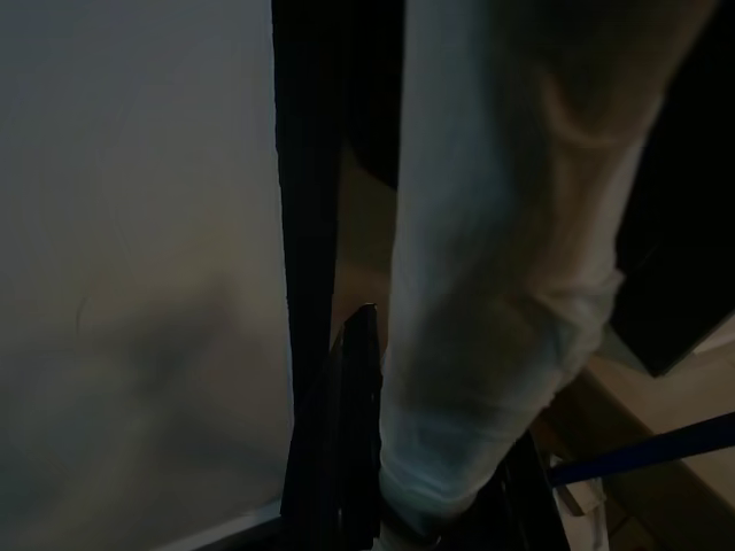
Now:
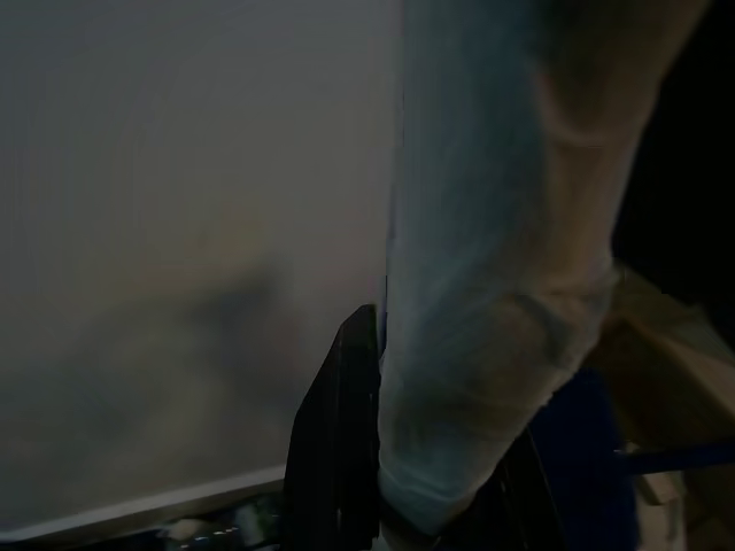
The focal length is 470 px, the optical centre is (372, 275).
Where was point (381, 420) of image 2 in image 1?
on the gripper
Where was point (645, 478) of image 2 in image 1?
[568, 489]
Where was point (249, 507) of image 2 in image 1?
out of view
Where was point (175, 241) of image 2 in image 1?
[50, 306]
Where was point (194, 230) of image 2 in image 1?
[73, 292]
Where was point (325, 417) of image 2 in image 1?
on the gripper
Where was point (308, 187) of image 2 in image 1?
[202, 239]
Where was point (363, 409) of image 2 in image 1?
on the gripper
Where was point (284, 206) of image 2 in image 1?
[176, 260]
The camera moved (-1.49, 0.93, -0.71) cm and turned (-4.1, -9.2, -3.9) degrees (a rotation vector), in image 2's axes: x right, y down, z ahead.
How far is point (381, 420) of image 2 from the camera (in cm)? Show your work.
Same point in image 1: it moves with the camera, so can't triangulate
Depth by eye ≈ 6.3 cm
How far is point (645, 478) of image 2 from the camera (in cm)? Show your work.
Same point in image 1: (568, 489)
Lens distortion: small
With the camera's turn undone = (568, 489) rotated by (4.1, 9.2, 3.9) degrees = (640, 481)
Disparity in x = 640 - 645 = -5 px, too small to triangulate
Depth by eye ≈ 79.3 cm
